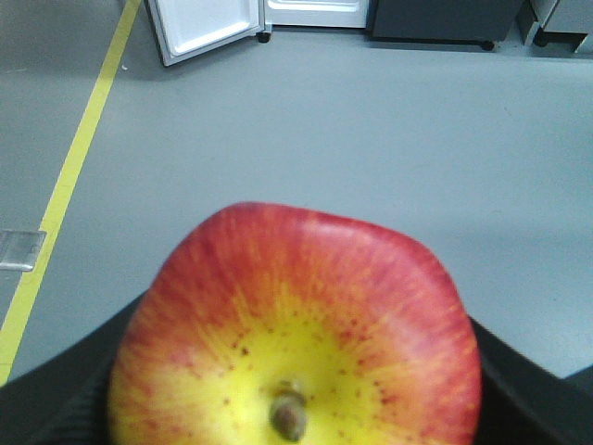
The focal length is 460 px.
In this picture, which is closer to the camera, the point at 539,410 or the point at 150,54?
the point at 539,410

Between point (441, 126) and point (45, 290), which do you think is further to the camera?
point (441, 126)

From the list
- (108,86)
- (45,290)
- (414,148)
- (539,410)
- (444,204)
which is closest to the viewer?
(539,410)

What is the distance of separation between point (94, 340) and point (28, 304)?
3.959 feet

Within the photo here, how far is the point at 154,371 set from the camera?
8.0 centimetres

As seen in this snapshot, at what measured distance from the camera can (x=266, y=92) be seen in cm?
153.2

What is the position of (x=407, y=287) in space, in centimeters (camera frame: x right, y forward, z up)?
(2.1, 8.7, -1.5)

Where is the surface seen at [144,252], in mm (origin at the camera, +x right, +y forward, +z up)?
(-395, 1196, -117)

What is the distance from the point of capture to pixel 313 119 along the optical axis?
4.823ft

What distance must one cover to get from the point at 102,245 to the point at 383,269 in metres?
1.237

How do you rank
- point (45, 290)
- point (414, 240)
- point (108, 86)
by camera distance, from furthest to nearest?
1. point (108, 86)
2. point (45, 290)
3. point (414, 240)

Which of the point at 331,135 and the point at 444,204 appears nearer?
the point at 444,204

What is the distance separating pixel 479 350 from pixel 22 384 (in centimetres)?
8.3

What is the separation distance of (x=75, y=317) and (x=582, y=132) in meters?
1.565

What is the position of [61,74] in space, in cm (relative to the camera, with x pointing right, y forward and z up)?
(-79.2, 156.0, 45.3)

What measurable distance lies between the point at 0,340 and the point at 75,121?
27.20 inches

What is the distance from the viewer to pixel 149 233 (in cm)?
122.9

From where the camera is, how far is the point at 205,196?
1.297 meters

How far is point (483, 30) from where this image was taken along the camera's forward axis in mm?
1600

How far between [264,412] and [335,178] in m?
1.272

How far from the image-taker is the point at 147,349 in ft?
0.267

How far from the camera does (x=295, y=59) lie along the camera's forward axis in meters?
1.625

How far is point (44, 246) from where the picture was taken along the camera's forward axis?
3.944 ft
